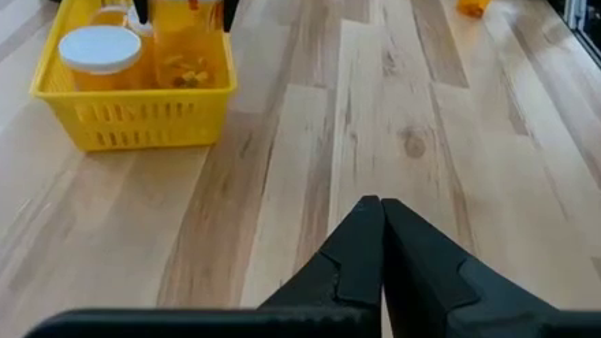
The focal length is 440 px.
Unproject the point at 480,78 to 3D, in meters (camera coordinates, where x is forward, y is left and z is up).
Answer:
(0.436, -0.186, 0.093)

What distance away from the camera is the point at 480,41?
49.5 cm

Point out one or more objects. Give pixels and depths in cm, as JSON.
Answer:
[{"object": "orange pill bottle", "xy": [185, 32], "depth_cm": 26.6}, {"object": "yellow basket", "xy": [138, 112], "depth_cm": 28.1}]

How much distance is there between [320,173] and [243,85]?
0.116m

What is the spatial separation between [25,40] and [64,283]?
25.0cm

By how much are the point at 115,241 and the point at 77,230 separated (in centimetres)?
2.3

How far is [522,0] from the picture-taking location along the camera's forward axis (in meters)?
0.611

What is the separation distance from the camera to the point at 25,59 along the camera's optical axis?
0.371m

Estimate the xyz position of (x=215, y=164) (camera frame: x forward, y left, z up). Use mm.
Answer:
(312, 58, 3)

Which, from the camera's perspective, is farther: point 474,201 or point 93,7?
point 93,7

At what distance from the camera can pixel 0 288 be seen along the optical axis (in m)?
0.237

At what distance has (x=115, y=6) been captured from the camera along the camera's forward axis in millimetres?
345

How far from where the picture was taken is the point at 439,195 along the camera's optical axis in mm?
313

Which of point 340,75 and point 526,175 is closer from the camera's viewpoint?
point 526,175

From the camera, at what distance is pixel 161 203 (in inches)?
11.18

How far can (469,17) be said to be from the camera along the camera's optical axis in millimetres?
542

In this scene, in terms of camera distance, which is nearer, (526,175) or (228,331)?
(228,331)

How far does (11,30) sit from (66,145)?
16.3 centimetres
